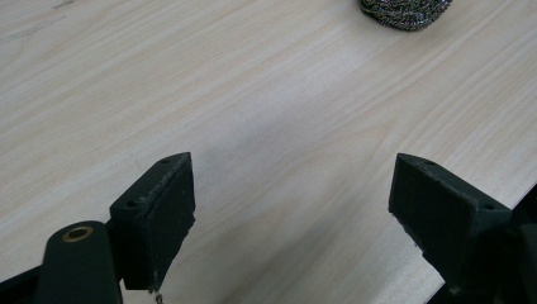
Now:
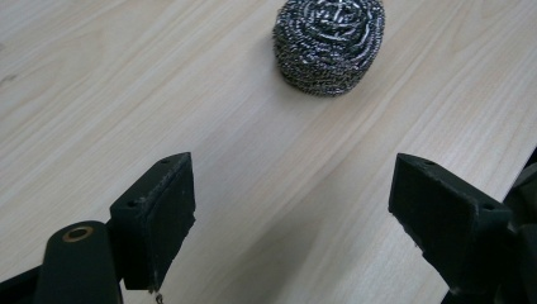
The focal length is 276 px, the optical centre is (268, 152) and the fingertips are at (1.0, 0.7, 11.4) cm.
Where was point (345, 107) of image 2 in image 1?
[419, 41]
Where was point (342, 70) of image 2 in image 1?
out of view
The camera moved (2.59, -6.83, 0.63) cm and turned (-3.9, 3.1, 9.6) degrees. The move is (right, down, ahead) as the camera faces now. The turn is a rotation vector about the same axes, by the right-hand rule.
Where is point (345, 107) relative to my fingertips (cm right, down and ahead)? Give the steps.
Same point in image 1: (419, 41)
Lens distortion: small
Corrected for the turn = (419, 41) rotated by (3.9, -3.1, -9.6) degrees = (383, -1)
Parallax in y = -1 − 107 = -108 px
Pixels from centre = -1 − 152 = -153 px
Depth = (focal length × move down − pixels from centre × move ahead) ÷ parallax = (276 × (-6.83) − (-153) × 0.63) ÷ (-108) = (-1885.08 − (-96.39)) ÷ (-108) = -1788.69 ÷ (-108) = 16.6 cm
Right of the camera = (x − centre x) × depth ÷ focal length = (345 − 268) × 16.6 ÷ 276 = 4.6 cm
Down from the camera = (y − centre y) × depth ÷ focal length = (107 − 152) × 16.6 ÷ 276 = -2.7 cm
From the fingertips = (right, down, depth) − fingertips = (4.6, -2.7, 16.6) − (1.0, 0.7, 11.4) = (3.6, -3.4, 5.2) cm
Between the fingers? no
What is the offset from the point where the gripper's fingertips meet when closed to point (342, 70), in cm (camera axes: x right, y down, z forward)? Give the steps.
Same point in image 1: out of view, so can't triangulate
Depth ≈ 13.9 cm
Right of the camera = (x − centre x) × depth ÷ focal length = (342 − 268) × 13.9 ÷ 276 = 3.7 cm
Down from the camera = (y − centre y) × depth ÷ focal length = (70 − 152) × 13.9 ÷ 276 = -4.1 cm
From the fingertips = (right, down, depth) − fingertips = (3.7, -4.1, 13.9) − (1.0, 0.7, 11.4) = (2.7, -4.8, 2.5) cm
Between the fingers? no
